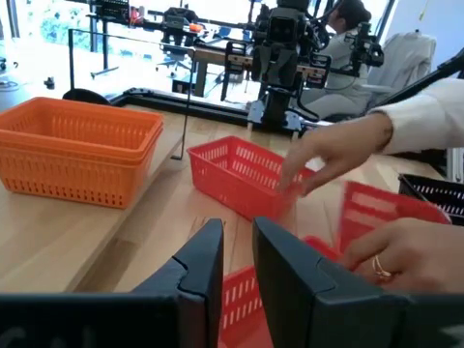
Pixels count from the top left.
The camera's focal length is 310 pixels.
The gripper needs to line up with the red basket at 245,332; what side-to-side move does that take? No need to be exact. 2 cm right.
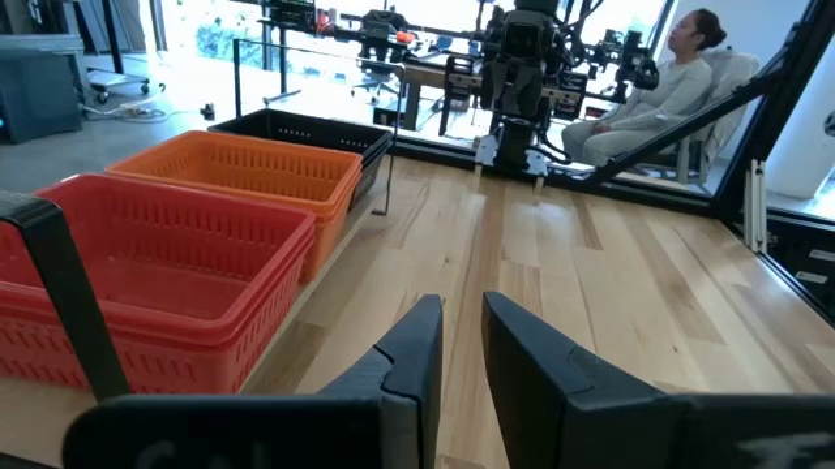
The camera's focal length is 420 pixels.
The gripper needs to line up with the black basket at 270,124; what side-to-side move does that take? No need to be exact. 18 cm left.
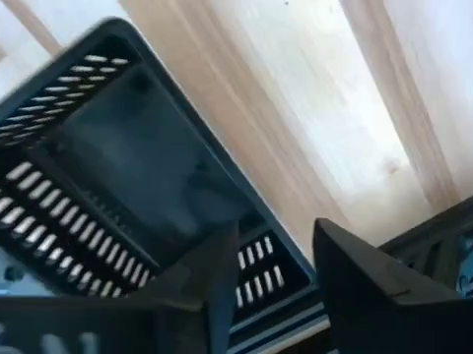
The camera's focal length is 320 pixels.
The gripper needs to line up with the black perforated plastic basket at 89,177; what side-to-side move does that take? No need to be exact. 11 cm left.
